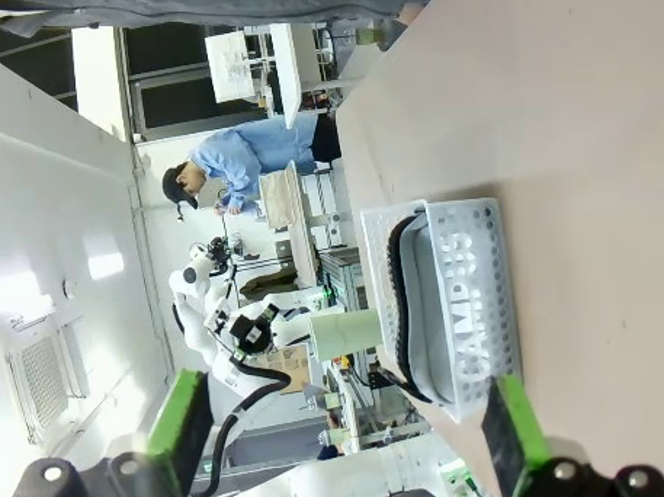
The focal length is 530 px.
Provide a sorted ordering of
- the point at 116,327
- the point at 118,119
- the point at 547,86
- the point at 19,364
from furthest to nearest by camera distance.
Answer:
1. the point at 118,119
2. the point at 116,327
3. the point at 19,364
4. the point at 547,86

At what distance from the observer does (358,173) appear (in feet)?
3.418

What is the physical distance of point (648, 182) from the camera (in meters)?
0.263

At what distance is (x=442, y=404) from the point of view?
1.596 feet

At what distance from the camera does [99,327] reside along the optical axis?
3539 mm

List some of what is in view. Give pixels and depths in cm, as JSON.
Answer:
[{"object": "basket", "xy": [478, 301], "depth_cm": 46.5}]

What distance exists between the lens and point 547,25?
1.066ft

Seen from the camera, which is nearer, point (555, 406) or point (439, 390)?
point (555, 406)

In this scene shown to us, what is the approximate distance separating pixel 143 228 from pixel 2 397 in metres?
2.982

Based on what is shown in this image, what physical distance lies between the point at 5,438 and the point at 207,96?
3.799 metres

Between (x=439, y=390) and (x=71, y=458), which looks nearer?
(x=439, y=390)

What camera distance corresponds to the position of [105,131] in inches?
168.47

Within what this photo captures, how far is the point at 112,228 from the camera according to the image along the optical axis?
4.202m

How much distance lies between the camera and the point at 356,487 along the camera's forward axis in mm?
956

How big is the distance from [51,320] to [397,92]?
2827mm

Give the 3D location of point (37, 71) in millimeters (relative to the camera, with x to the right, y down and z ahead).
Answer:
(-2685, -1585, 4071)

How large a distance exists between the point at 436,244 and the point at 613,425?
21.2 cm

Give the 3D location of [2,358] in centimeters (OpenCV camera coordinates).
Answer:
(-162.8, 56.5, 221.5)
